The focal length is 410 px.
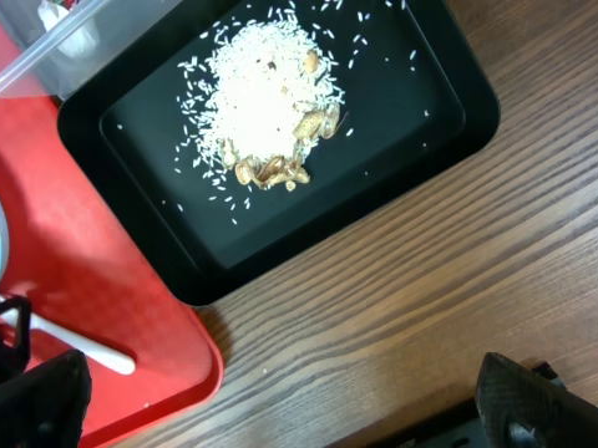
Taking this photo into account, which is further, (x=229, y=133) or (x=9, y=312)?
(x=9, y=312)

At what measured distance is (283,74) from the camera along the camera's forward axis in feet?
0.967

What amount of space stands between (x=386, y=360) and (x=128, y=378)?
0.817 ft

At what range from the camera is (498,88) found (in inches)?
11.41

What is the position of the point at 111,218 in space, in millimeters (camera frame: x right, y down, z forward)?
(-163, -5, 344)

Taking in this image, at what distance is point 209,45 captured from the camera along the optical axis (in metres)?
0.298

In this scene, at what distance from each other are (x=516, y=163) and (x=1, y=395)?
1.069ft

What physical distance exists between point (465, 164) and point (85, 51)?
277 millimetres

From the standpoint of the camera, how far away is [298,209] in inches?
12.86

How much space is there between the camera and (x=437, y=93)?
0.294 metres

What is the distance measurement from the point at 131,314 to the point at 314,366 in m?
0.176

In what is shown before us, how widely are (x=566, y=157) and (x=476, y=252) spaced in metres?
0.092

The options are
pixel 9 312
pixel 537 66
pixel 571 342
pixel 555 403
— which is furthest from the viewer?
pixel 9 312

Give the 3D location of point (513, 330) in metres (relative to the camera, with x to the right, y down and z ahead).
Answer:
(0.177, 0.088, 0.340)

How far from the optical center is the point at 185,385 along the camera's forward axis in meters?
0.386

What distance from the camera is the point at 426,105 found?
29.6cm

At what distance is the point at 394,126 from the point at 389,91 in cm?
2.5

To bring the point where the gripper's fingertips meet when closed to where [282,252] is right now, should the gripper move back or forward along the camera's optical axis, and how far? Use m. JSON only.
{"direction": "forward", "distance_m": 0.234}

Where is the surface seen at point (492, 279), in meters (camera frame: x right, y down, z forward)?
(0.155, 0.045, 0.330)

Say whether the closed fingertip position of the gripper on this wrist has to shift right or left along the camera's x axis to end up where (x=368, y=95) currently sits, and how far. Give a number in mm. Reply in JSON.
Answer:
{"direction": "right", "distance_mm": 54}

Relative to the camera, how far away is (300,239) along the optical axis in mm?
326

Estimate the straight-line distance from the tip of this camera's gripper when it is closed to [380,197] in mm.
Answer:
228

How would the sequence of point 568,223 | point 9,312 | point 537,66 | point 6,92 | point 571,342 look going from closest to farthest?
point 6,92 → point 537,66 → point 568,223 → point 571,342 → point 9,312

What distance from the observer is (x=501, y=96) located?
0.291 metres

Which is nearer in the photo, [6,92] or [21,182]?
[6,92]

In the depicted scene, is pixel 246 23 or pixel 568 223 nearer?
pixel 246 23

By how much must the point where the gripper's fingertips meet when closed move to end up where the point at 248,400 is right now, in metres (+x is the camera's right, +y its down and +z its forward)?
(-0.044, 0.134, 0.290)
